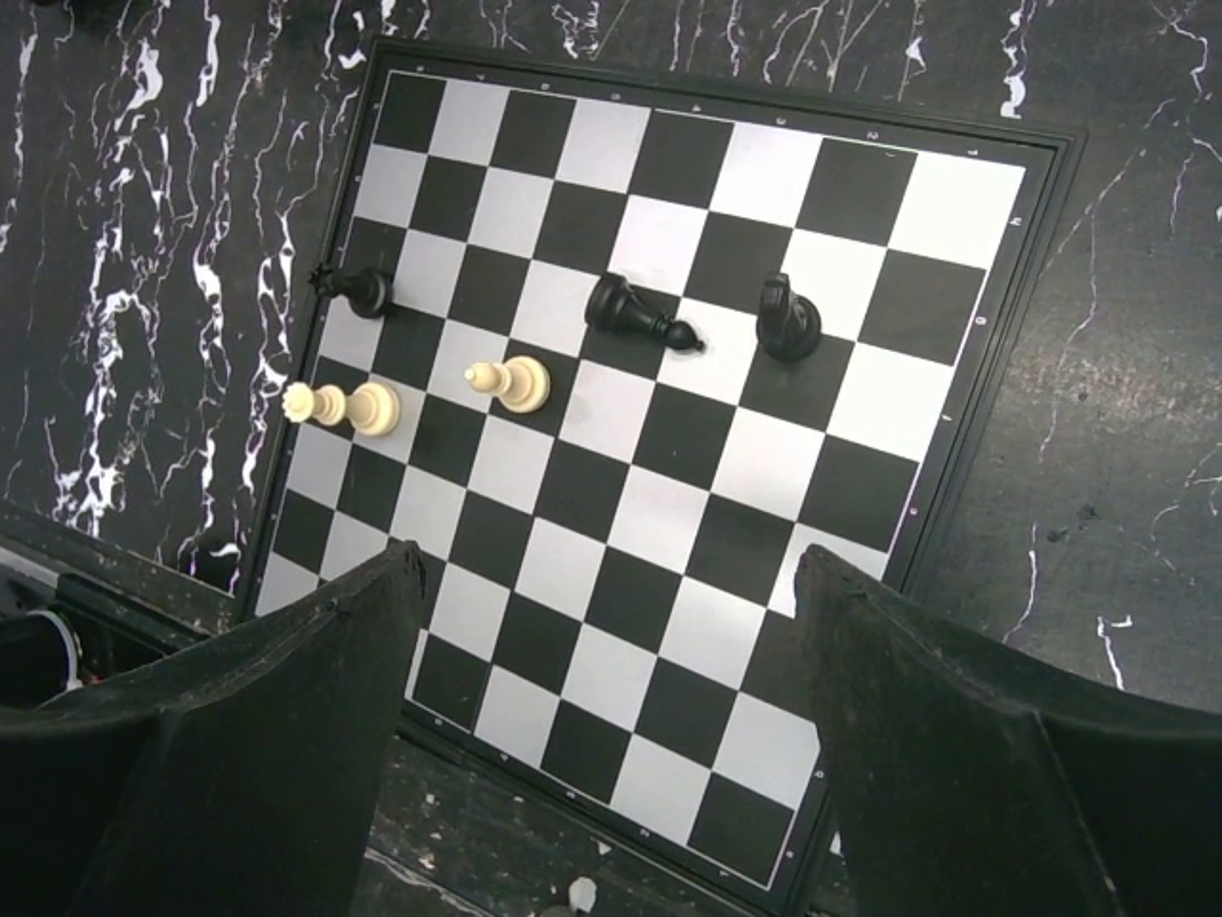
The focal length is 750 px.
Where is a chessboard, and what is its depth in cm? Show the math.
Location: (613, 535)
Opposite edges: (528, 779), (723, 88)
Size in the image = sqrt((723 - 528)^2 + (779 - 88)^2) = 718 px
Physical size ≈ 30.5 cm
Depth = focal length * physical size / size in the image = 750 * 30.5 / 718 = 31.9 cm
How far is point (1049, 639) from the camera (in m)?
0.271
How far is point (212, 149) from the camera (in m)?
0.435
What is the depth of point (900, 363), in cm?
27.2
